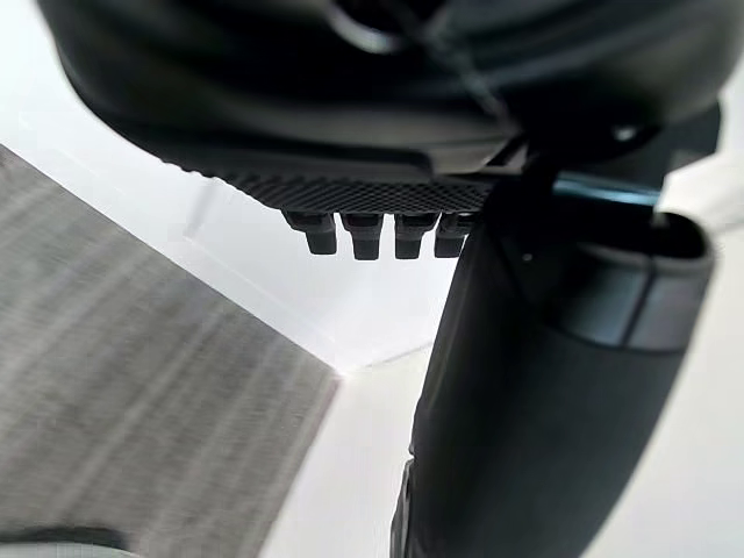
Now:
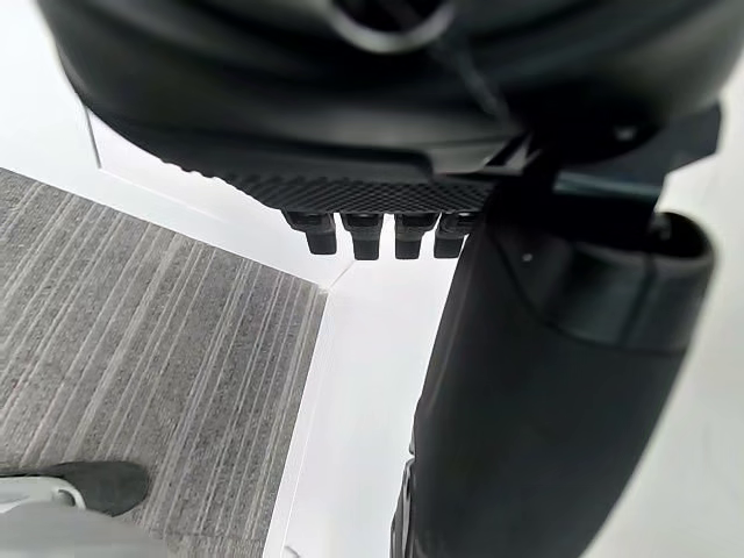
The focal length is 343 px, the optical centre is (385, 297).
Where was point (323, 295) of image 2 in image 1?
[337, 381]
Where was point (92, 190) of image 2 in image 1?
[163, 242]
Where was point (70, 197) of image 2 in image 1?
[139, 242]
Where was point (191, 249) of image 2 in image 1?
[231, 313]
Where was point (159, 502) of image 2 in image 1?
out of view
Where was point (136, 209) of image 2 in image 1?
[195, 268]
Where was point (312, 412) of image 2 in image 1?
[306, 511]
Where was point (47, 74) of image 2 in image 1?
hidden
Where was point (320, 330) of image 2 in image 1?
[326, 418]
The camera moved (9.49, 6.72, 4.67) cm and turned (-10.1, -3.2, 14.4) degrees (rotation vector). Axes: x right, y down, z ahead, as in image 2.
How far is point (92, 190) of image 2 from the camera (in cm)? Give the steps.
Match in image 1: (163, 242)
Lens distortion: small
Without the rotation = (163, 242) rotated by (10.1, 3.2, -14.4) degrees = (169, 237)
Shift in x = 169 − 92 = 77 px
Pixels from centre = 169 − 385 = -216 px
Depth = (focal length × move right − pixels from centre × move ahead) / shift = (343 × 9.49 − (-216) × 4.67) / 77 = (3255.07 − (-1008.72)) / 77 = 4263.79 / 77 = 55.4 cm
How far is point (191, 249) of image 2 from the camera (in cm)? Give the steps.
Match in image 1: (231, 313)
Lens distortion: small
Without the rotation = (231, 313) rotated by (10.1, 3.2, -14.4) degrees = (255, 288)
Shift in x = 255 − 191 = 64 px
Pixels from centre = 255 − 385 = -130 px
Depth = (focal length × move right − pixels from centre × move ahead) / shift = (343 × 9.49 − (-130) × 4.67) / 64 = (3255.07 − (-607.1)) / 64 = 3862.17 / 64 = 60.3 cm
